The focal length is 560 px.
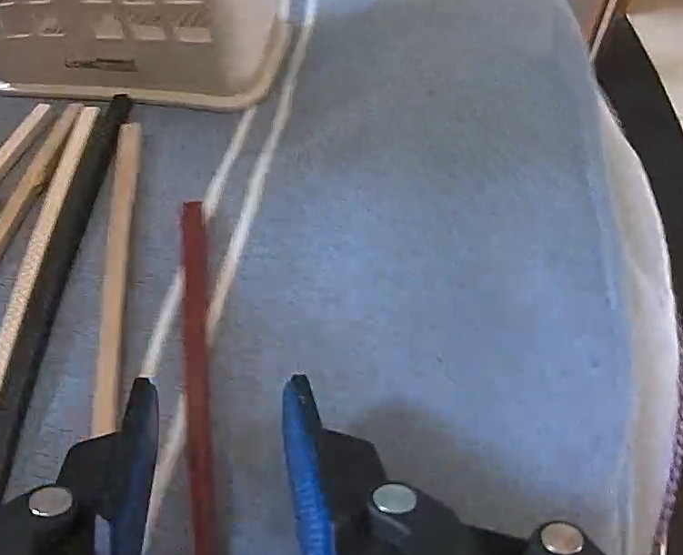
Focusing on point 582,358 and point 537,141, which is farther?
point 537,141

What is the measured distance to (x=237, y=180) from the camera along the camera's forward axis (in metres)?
0.186

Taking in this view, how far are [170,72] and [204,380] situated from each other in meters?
0.118

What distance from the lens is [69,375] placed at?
147 millimetres

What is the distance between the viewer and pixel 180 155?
19.2 cm

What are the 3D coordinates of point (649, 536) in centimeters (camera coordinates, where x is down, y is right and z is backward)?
(7.3, 9.3, -13.2)

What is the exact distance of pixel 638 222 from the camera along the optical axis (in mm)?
187

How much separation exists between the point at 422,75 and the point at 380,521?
168 mm

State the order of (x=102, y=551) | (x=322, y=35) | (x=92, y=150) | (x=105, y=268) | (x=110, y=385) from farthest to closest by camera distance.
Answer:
(x=322, y=35)
(x=92, y=150)
(x=105, y=268)
(x=110, y=385)
(x=102, y=551)

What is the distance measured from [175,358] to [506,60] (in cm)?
16.4

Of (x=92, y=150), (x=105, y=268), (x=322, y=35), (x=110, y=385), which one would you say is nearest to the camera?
(x=110, y=385)

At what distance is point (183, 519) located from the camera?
0.427ft

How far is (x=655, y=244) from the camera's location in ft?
0.611

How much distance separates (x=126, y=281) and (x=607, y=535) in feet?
0.519

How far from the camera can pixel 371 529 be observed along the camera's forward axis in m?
0.078

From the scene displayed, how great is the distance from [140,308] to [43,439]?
4.9 cm

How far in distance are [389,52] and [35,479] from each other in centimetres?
19.3

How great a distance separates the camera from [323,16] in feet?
0.745

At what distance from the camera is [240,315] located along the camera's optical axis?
0.161m

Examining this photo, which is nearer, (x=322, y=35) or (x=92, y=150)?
(x=92, y=150)

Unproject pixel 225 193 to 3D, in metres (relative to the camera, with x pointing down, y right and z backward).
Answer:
(-0.028, -0.038, -0.183)

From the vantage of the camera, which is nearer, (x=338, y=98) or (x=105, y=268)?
(x=105, y=268)

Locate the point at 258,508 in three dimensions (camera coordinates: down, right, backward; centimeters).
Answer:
(5.9, -1.9, -13.3)
